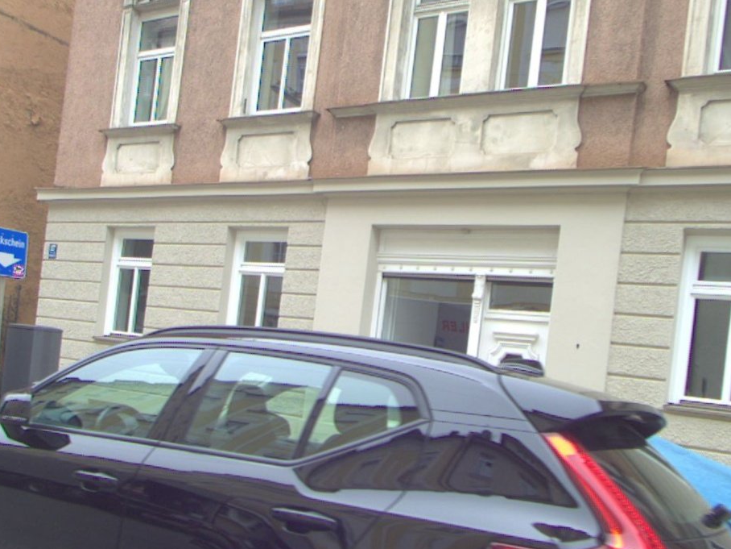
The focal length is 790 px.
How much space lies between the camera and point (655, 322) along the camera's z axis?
8.56 meters

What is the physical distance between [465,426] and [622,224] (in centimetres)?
698

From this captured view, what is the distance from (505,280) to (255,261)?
5.03m

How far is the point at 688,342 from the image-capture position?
8592 millimetres

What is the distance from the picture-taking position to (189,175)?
489 inches

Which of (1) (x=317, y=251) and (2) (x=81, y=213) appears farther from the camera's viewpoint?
(2) (x=81, y=213)

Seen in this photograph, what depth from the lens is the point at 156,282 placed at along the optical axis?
12401mm

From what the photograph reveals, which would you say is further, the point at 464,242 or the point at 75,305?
the point at 75,305

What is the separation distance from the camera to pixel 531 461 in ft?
7.41

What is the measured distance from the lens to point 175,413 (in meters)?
2.77

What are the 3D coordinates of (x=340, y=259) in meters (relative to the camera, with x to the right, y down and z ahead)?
(-0.35, -0.19, 10.66)

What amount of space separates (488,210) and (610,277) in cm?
167

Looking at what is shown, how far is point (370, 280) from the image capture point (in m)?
10.5

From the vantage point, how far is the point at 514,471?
7.37ft

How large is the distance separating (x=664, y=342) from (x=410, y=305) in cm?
382

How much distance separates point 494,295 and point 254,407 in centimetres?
736

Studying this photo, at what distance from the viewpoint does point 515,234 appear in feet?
31.9

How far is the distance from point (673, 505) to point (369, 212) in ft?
27.5

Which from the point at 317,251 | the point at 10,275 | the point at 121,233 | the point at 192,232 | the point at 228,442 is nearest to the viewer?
the point at 228,442

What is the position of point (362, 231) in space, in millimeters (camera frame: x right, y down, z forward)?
(-47, -529, 10556)

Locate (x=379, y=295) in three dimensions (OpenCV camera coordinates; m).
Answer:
(0.18, 0.27, 10.62)

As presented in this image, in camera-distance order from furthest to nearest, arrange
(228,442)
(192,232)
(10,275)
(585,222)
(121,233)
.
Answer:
(121,233) > (192,232) > (585,222) > (10,275) > (228,442)

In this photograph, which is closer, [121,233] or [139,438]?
[139,438]
